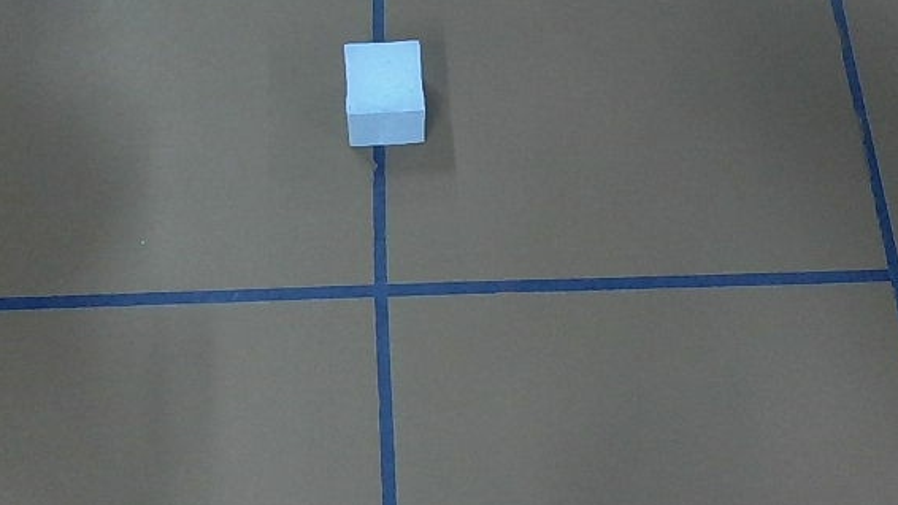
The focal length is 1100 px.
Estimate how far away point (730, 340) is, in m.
0.833
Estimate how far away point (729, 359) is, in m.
0.824
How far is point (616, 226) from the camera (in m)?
0.865
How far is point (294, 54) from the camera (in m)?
0.914
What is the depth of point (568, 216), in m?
0.868
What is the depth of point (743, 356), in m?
0.827
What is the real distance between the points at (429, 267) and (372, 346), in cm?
7.5
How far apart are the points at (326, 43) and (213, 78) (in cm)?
9.8
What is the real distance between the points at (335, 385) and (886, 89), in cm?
51.9
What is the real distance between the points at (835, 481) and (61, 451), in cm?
55.4
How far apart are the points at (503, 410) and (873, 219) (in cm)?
33.8
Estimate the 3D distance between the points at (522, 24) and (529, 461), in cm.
36.3
